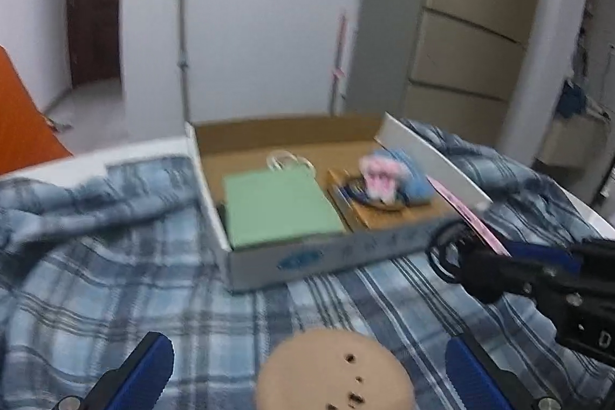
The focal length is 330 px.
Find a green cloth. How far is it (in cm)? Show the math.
Pixel: (269, 205)
Edges: (225, 212), (326, 197)
Size in pixels = sqrt((326 - 225)^2 + (212 - 197)^2) = 102 px
True size: about 7.1 cm
Depth = focal length * true size / size in pixels = 330 * 7.1 / 102 = 23.0 cm
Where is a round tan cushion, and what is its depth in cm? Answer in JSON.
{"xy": [335, 400], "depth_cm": 14.9}
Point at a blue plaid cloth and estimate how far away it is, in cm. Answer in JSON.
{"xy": [74, 275], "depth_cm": 18.5}
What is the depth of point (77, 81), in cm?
281.3
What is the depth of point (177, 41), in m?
1.030
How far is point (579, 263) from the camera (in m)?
0.133
